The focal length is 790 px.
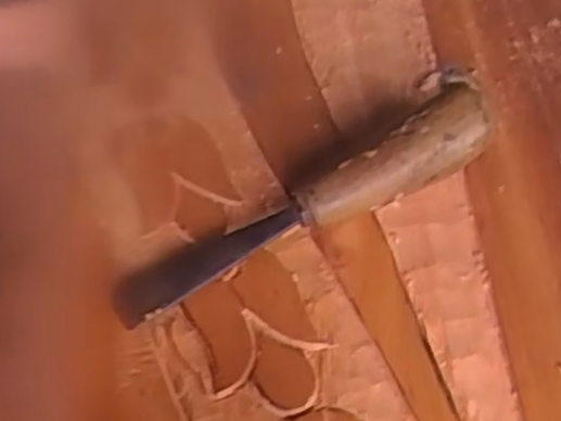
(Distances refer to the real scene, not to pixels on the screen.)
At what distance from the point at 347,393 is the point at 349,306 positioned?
0.137ft

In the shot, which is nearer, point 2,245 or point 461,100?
point 2,245

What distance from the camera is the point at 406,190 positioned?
1.254ft

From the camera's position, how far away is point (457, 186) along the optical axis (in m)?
0.408

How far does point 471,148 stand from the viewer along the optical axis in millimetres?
382

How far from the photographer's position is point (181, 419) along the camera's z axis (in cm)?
33.6

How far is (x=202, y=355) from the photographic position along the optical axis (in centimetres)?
35.2

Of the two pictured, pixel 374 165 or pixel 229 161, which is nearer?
pixel 374 165

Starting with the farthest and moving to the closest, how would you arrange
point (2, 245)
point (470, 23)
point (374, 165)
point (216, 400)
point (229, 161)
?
point (470, 23) > point (229, 161) > point (374, 165) > point (216, 400) > point (2, 245)

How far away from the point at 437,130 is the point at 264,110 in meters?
0.103

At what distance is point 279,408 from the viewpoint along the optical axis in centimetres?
33.9

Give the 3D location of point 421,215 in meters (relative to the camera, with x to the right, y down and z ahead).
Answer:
(0.071, 0.002, 0.399)

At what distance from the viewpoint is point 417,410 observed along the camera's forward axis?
34.1cm

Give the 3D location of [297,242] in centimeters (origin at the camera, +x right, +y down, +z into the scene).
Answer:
(0.8, 1.6, 38.7)

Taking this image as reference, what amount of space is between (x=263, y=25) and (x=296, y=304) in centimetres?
18.5

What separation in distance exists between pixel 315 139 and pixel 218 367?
0.137 m

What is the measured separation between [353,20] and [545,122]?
130 mm

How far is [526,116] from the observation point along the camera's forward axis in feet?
1.429

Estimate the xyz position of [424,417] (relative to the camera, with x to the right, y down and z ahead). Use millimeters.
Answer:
(62, 89, 339)

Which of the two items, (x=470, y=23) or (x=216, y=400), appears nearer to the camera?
(x=216, y=400)

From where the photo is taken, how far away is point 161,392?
1.122 feet

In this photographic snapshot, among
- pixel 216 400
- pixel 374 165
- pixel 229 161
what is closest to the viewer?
pixel 216 400

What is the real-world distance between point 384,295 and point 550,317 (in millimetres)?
78
